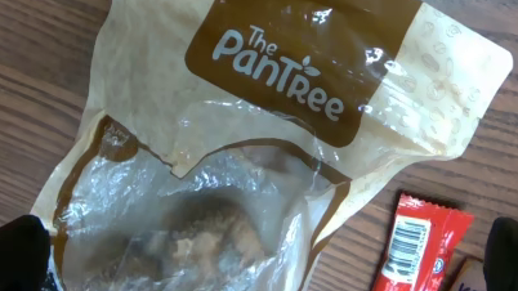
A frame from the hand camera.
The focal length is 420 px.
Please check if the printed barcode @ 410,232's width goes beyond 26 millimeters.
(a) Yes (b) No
b
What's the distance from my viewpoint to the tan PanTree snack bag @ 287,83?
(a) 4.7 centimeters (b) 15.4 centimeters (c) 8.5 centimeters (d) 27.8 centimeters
b
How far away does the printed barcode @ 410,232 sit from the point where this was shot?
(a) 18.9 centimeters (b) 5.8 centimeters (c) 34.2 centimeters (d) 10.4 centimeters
a
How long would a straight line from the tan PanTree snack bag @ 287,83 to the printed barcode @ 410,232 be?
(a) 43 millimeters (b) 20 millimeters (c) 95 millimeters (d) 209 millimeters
c
